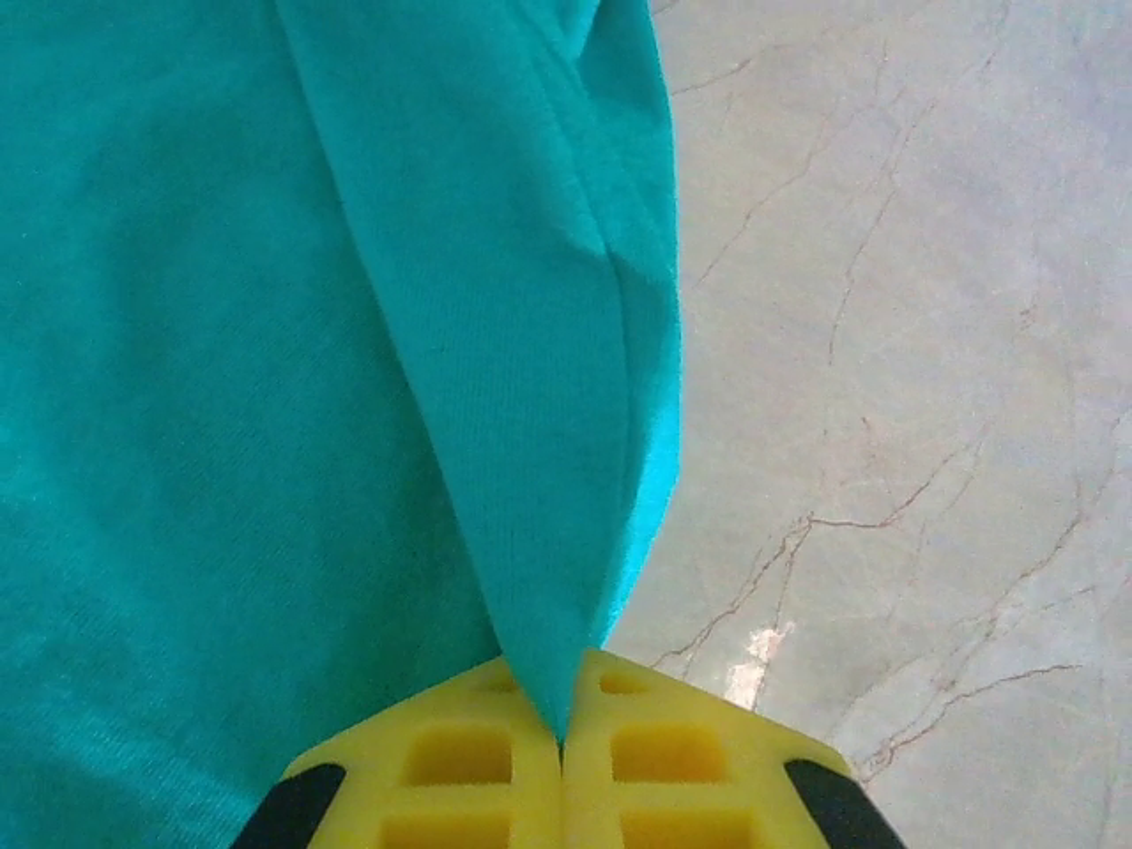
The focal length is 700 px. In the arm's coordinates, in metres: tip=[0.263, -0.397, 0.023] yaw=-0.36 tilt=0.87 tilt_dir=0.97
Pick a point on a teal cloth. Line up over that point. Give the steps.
Teal cloth: at (340, 331)
Spot straight below the gripper: (555, 690)
Offset right in the image ~ -0.033 m
Offset up in the image ~ 0.048 m
Image right, in the arm's axes = (cos(yaw), sin(yaw)) = (cos(-0.36), sin(-0.36)) = (0.936, -0.352)
Image up, in the arm's axes = (-sin(yaw), cos(yaw)) = (0.352, 0.936)
Move = offset right * image right + offset up * image up = -0.033 * (0.936, -0.352) + 0.048 * (0.352, 0.936) = (-0.014, 0.057) m
Goal = tip + move = (0.263, -0.397) + (-0.014, 0.057) = (0.249, -0.340) m
Length of the move = sqrt((-0.014)**2 + 0.057**2) = 0.059 m
Lined up before the move (within 0.02 m)? 0.059 >= 0.02, so no
